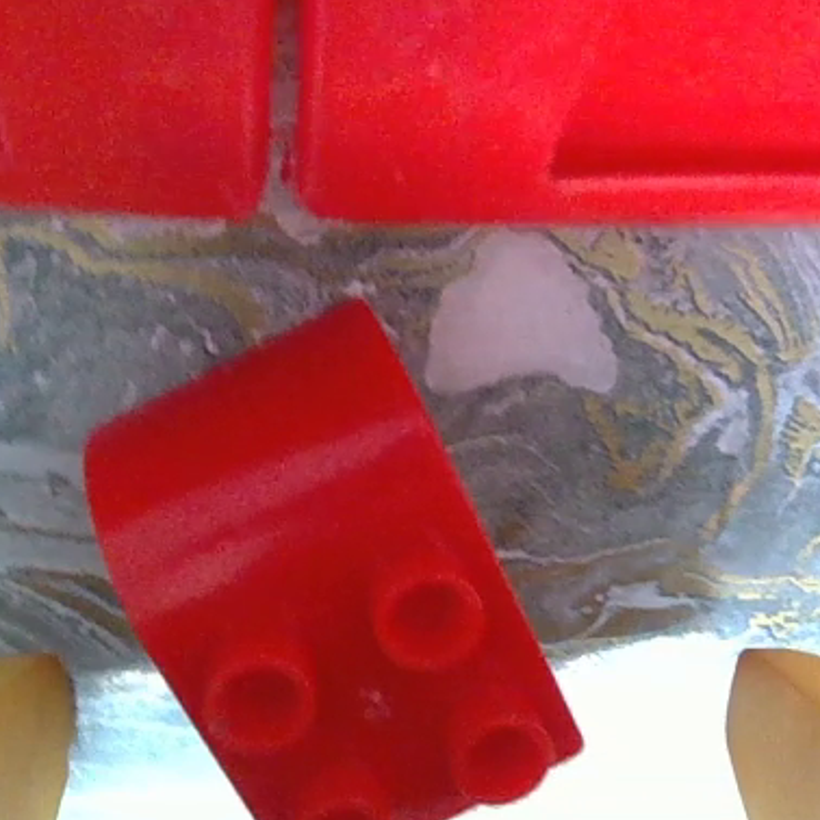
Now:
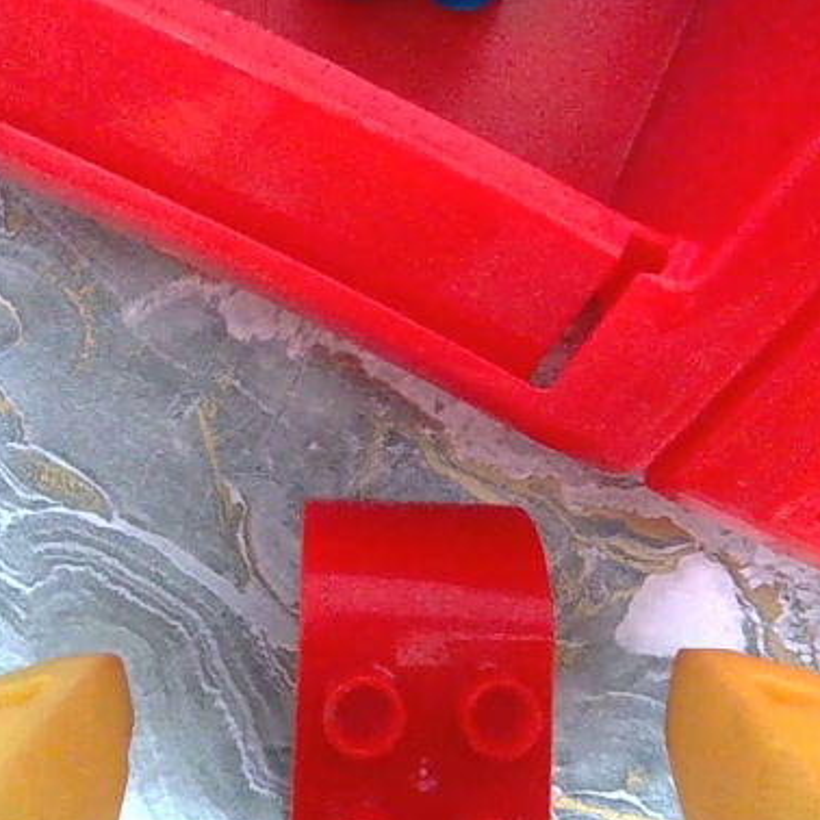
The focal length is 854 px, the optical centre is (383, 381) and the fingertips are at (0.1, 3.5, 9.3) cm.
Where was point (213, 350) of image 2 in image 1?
out of view
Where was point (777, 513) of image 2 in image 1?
[490, 199]
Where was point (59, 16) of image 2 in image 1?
out of view
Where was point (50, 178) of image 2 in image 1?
out of view
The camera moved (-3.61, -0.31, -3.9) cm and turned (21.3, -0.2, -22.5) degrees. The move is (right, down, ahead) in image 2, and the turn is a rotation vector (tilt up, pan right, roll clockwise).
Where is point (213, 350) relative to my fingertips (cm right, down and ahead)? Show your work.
Match in image 1: out of view, so can't triangulate
Estimated depth ≈ 12.3 cm
Right of the camera = (x - centre x) · depth / focal length = (213 - 383) · 12.3 / 854 = -2.4 cm
Down from the camera = (y - centre y) · depth / focal length = (350 - 381) · 12.3 / 854 = -0.4 cm
Offset = (right, down, depth) - fingertips = (-2.4, -0.4, 12.3) - (0.1, 3.5, 9.3) = (-2.5, -3.9, 3.0) cm
Is that point where the fingertips would close? no
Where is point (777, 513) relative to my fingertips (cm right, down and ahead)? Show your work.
Match in image 1: (490, 199)
Lens distortion: small
Without the rotation = (490, 199) rotated by (-21.3, 0.2, 22.5) degrees = (492, 568)
Disparity in x = 492 - 777 = -285 px
Pixels from centre = 492 - 383 = 109 px
Depth = (focal length · move right - pixels from centre · move ahead) / disparity = (854 · (-3.61) - 109 · (-3.9)) / (-285) = (-3082.94 - (-425.1)) / (-285) = -2657.84 / (-285) = 9.3 cm
Right of the camera = (x - centre x) · depth / focal length = (777 - 383) · 9.3 / 854 = 4.3 cm
Down from the camera = (y - centre y) · depth / focal length = (513 - 381) · 9.3 / 854 = 1.4 cm
Offset = (right, down, depth) - fingertips = (4.3, 1.4, 9.3) - (0.1, 3.5, 9.3) = (4.2, -2.1, 0.0) cm
Is that point where the fingertips would close? maybe
